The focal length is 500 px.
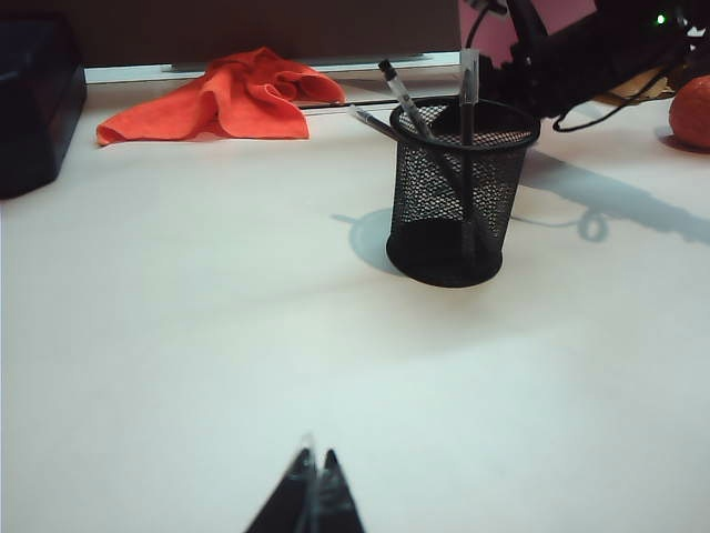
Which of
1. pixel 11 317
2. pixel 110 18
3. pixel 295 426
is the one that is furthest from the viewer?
pixel 110 18

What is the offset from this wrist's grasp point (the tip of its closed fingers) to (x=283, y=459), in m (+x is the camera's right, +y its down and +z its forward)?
(-0.027, 0.049, 0.134)

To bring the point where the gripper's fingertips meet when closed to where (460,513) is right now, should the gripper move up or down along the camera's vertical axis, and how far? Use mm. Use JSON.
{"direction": "down", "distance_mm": 65}

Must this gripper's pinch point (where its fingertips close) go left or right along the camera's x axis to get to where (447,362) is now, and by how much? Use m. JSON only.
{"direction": "right", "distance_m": 0.056}

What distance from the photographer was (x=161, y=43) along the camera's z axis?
24.13 inches

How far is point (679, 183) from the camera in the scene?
469mm

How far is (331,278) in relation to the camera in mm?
337

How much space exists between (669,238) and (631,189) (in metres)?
0.08

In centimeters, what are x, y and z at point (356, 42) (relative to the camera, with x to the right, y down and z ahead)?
(-1.0, -30.1, 67.6)

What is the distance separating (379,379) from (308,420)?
44 millimetres

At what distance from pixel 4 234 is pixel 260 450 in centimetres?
26.7

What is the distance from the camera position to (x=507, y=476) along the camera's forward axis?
22.7 cm

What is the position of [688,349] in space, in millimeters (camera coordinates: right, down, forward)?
(190, 48, 297)

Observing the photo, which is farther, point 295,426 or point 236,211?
point 236,211

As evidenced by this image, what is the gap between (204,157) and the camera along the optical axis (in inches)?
18.65

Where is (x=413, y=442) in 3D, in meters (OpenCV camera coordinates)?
(0.023, 0.083, 0.239)

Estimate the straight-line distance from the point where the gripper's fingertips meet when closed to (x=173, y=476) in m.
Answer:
0.15

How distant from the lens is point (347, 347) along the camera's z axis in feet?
0.94

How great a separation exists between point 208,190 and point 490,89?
0.25 meters

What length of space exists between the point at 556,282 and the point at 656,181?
0.21m

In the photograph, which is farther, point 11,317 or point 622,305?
point 622,305

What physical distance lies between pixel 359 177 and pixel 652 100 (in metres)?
0.45

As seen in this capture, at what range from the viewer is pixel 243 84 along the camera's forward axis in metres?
0.59

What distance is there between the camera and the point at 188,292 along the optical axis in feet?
1.04

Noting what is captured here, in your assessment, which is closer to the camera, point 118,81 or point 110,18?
point 110,18

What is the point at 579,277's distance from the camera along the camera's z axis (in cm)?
34.8

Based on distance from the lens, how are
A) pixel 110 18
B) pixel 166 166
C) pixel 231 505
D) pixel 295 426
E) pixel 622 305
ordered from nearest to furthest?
pixel 231 505 < pixel 295 426 < pixel 622 305 < pixel 166 166 < pixel 110 18
